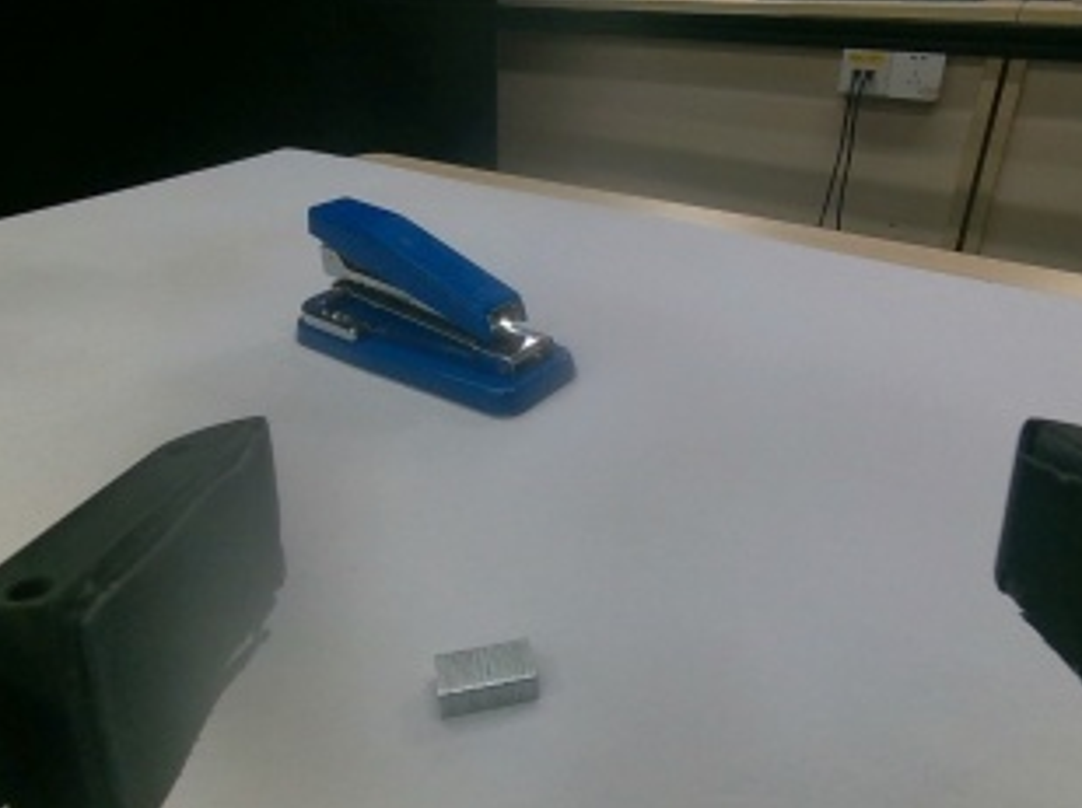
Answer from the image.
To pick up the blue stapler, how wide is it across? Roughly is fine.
Roughly 6 centimeters
